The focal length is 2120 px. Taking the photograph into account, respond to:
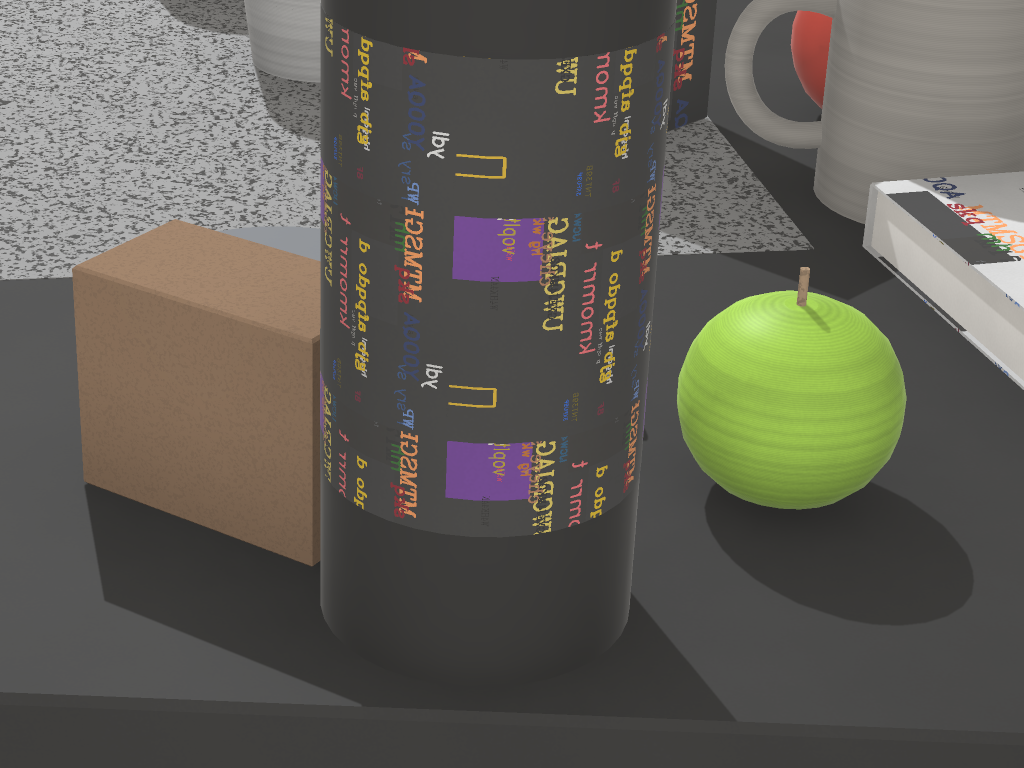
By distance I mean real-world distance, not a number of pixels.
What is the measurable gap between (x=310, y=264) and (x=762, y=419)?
12.2 cm

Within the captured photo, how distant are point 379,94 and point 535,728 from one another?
148 mm

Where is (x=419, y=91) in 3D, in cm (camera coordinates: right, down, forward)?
(-1.9, -5.9, 42.7)

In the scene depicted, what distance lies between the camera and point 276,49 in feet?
2.84

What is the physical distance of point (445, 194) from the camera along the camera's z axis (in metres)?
0.43

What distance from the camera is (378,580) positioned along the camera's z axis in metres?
0.48

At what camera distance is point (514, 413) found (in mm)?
457

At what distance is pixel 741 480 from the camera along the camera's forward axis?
0.55 m

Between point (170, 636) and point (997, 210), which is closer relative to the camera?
point (170, 636)

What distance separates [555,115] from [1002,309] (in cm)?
26.6

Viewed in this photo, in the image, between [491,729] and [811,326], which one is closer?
[491,729]

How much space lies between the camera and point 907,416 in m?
0.62

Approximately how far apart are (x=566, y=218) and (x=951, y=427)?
0.21 meters

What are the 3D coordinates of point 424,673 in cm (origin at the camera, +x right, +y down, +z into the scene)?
(-2.0, 6.7, 48.8)

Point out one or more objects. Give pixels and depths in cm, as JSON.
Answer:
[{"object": "mug", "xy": [897, 92], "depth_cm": 72.8}]

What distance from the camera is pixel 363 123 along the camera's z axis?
43.9 cm

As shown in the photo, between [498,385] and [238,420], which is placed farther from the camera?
[238,420]

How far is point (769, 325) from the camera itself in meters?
0.54
